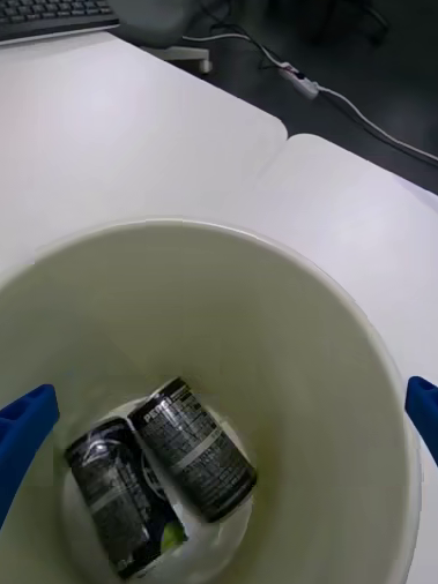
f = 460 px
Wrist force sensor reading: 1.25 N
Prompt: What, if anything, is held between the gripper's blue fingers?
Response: The gripper isn't holding anything between its fingers.

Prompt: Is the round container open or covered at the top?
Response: The round container is open at the top.

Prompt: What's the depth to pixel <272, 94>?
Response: Approximately 1987 mm.

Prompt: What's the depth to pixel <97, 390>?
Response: Pixel <97, 390> sits about 318 mm away.

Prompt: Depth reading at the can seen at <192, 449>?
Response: Its depth is about 317 mm.

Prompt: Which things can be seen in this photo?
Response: Bin, two cans, white tables, keyboard, cables, blue gripper fingers

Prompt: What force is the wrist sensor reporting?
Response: The wrist sensor is reporting a force of 1.25 N.

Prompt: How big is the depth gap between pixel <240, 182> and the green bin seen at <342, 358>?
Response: Close to 330 mm.

